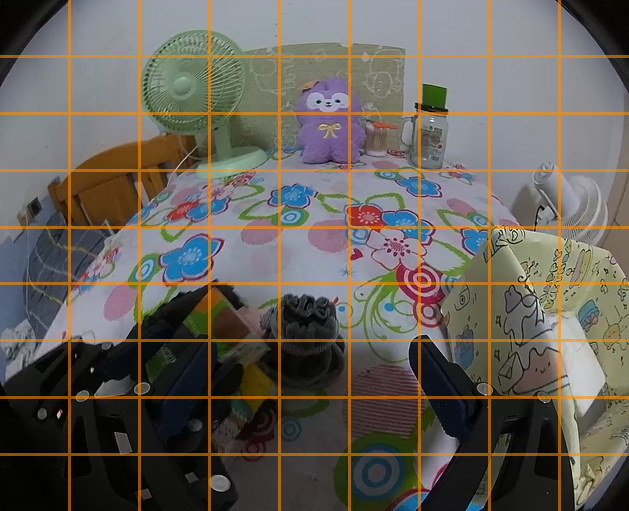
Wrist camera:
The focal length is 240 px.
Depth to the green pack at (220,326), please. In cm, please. 12.9 cm
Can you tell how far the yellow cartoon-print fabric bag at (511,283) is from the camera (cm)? 9.1 cm
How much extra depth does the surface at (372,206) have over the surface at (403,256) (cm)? 8.0 cm
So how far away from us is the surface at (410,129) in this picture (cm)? 50.1 cm
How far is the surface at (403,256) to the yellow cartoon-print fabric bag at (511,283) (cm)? 15.8 cm
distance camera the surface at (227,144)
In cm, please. 46.7 cm
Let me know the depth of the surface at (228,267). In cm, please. 25.0 cm
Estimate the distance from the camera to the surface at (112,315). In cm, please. 20.3 cm
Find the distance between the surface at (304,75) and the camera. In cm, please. 44.1 cm
